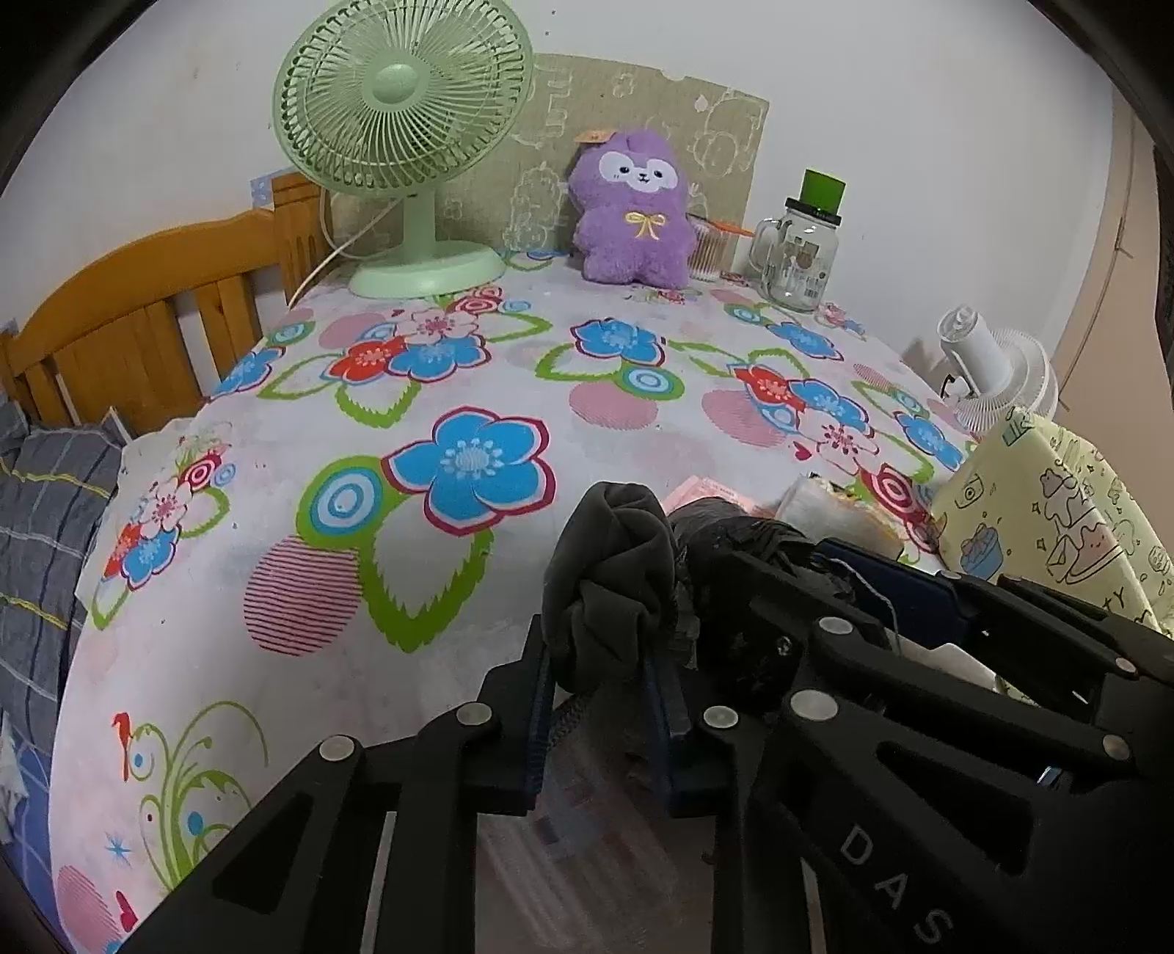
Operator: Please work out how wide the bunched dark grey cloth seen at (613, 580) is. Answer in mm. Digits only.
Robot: 33
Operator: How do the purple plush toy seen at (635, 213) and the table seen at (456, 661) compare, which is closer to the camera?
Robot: table
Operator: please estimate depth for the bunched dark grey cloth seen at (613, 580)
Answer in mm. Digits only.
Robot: 109
